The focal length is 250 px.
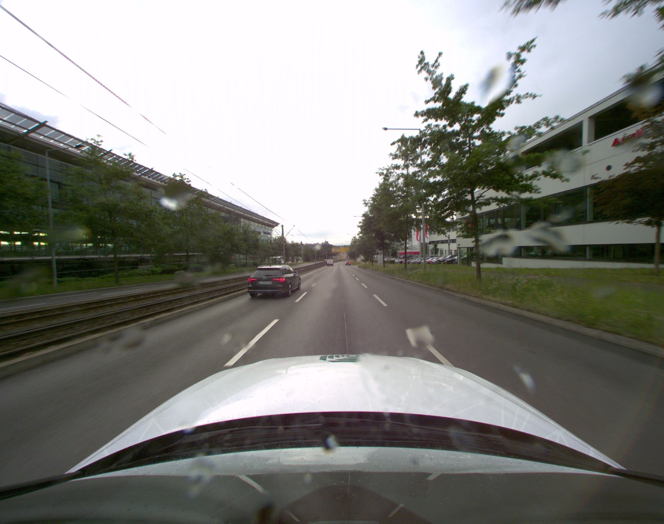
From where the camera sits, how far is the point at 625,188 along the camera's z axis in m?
10.7

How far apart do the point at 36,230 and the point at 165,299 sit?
61.7 feet

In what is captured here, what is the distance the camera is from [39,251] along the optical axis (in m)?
30.4

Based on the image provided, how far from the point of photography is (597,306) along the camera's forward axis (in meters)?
5.57

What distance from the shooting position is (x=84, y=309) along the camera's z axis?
357 inches

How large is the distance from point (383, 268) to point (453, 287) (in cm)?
2160

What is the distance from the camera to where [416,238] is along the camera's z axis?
152ft

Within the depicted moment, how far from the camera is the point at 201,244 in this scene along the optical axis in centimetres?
3916

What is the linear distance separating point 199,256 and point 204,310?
46.0m

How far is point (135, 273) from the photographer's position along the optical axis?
3624 centimetres

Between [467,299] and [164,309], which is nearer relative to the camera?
[164,309]

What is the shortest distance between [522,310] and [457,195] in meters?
5.84

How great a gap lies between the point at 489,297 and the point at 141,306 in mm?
13066

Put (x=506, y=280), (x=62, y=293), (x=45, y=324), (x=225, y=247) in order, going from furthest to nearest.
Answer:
1. (x=225, y=247)
2. (x=62, y=293)
3. (x=506, y=280)
4. (x=45, y=324)

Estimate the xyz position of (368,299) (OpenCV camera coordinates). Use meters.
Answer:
(1.25, 1.54, 9.81)

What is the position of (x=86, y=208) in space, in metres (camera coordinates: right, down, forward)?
(-22.22, -4.59, 22.05)

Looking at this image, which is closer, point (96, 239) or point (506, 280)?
point (506, 280)

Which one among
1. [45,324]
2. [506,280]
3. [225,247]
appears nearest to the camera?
[45,324]

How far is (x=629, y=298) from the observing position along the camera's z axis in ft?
19.0

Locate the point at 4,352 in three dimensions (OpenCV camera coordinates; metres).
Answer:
(-6.51, 1.78, 4.86)

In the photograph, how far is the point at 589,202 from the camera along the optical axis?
482 inches

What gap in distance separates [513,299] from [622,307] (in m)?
2.68
